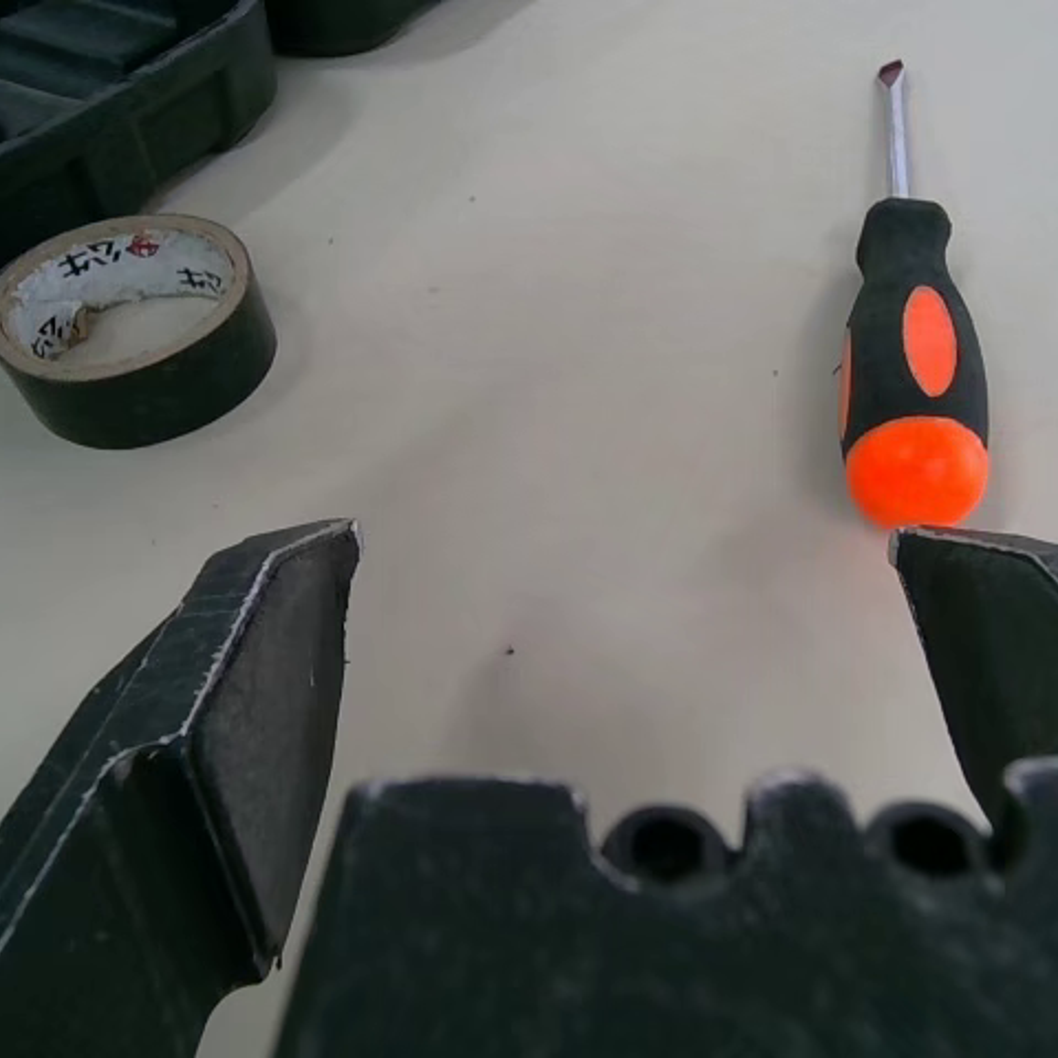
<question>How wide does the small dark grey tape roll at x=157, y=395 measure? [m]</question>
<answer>0.047</answer>
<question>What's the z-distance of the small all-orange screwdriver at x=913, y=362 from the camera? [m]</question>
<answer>0.147</answer>
